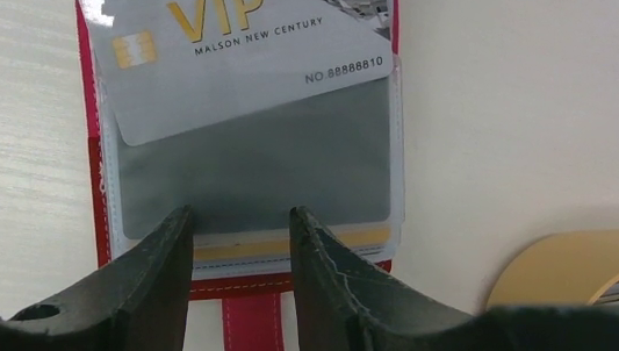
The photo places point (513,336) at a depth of 3.5 cm.
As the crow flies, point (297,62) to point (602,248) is 12.6 cm.
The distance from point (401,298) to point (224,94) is 8.4 cm.
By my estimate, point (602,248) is 18.8 cm from the camera.
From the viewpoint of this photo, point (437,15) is 18.4 cm away.
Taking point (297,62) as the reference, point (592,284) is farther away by 2.3 cm.
